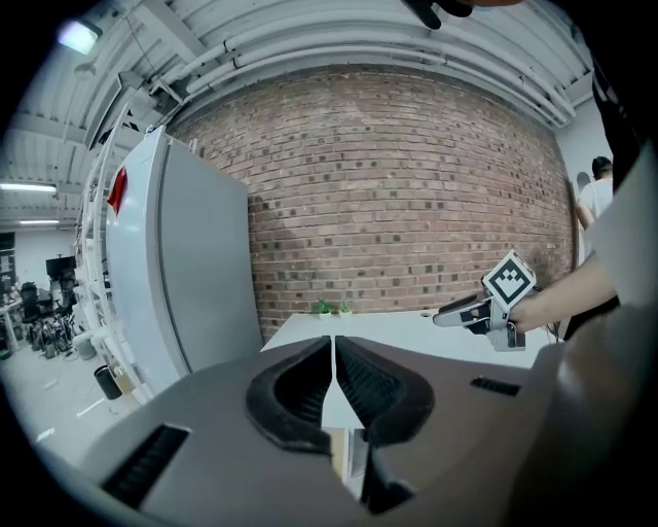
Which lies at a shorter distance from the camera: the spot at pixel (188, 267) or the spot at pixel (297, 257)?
The spot at pixel (188, 267)

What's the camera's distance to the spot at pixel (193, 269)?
42.7 cm

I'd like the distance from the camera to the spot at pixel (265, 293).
87.4 cm

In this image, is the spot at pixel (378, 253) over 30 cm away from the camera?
Yes

